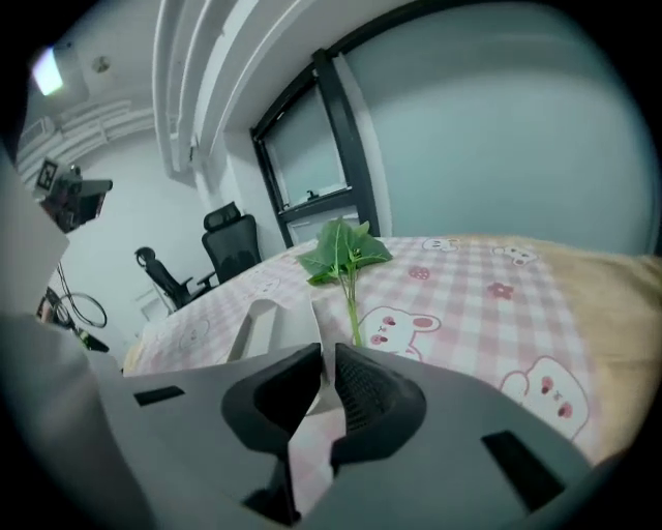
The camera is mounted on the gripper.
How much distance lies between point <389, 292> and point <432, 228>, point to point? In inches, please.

26.2 inches

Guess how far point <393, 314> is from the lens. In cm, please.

17.2 centimetres

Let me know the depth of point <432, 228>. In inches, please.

26.5 inches

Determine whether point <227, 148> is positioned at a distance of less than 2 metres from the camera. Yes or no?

yes

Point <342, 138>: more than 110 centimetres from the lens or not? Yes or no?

no

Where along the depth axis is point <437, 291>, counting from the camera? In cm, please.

18.0 centimetres

